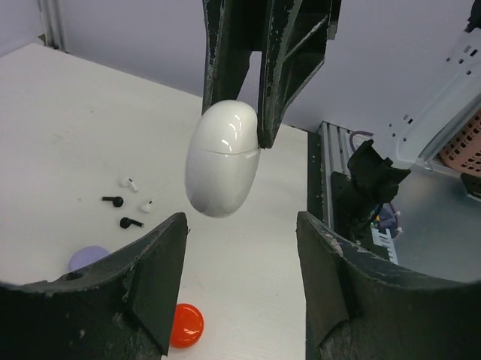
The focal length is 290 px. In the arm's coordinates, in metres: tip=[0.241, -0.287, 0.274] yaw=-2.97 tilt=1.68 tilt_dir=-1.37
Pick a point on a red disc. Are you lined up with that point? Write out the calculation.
Red disc: at (188, 329)
Spot straight below the gripper: (240, 217)
Error right in the image ≈ -0.005 m
Error up in the image ≈ 0.027 m, after correcting for the viewing angle (in raw pixels, the point is below the landing spot)
Image right, in the arm's axes = (cos(yaw), sin(yaw)) = (cos(-2.97), sin(-2.97)) = (-0.985, -0.171)
Image up, in the arm's axes = (-sin(yaw), cos(yaw)) = (0.171, -0.985)
Move = error right × image right + error up × image up = -0.005 × (-0.985, -0.171) + 0.027 × (0.171, -0.985) = (0.010, -0.026) m
New position = tip + move = (0.241, -0.287) + (0.010, -0.026) = (0.251, -0.313) m
Distance to move = √(0.010² + (-0.026)²) = 0.028 m
Lined up (within 0.02 m)? 0.028 ≥ 0.02, so no
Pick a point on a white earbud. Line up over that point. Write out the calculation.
White earbud: at (125, 183)
Spot straight below the gripper: (240, 217)
Error right in the image ≈ -0.133 m
Error up in the image ≈ 0.243 m
Image right, in the arm's axes = (cos(yaw), sin(yaw)) = (cos(-2.97), sin(-2.97)) = (-0.985, -0.171)
Image up, in the arm's axes = (-sin(yaw), cos(yaw)) = (0.171, -0.985)
Move = error right × image right + error up × image up = -0.133 × (-0.985, -0.171) + 0.243 × (0.171, -0.985) = (0.173, -0.217) m
New position = tip + move = (0.241, -0.287) + (0.173, -0.217) = (0.414, -0.504) m
Distance to move = √(0.173² + (-0.217)²) = 0.278 m
Lined up already (within 0.02 m)? 0.278 ≥ 0.02, so no
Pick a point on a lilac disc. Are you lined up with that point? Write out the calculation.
Lilac disc: at (86, 256)
Spot straight below the gripper: (240, 217)
Error right in the image ≈ -0.141 m
Error up in the image ≈ 0.100 m, after correcting for the viewing angle (in raw pixels, the point is below the landing spot)
Image right, in the arm's axes = (cos(yaw), sin(yaw)) = (cos(-2.97), sin(-2.97)) = (-0.985, -0.171)
Image up, in the arm's axes = (-sin(yaw), cos(yaw)) = (0.171, -0.985)
Move = error right × image right + error up × image up = -0.141 × (-0.985, -0.171) + 0.100 × (0.171, -0.985) = (0.156, -0.074) m
New position = tip + move = (0.241, -0.287) + (0.156, -0.074) = (0.397, -0.361) m
Distance to move = √(0.156² + (-0.074)²) = 0.173 m
Lined up (within 0.02 m)? 0.173 ≥ 0.02, so no
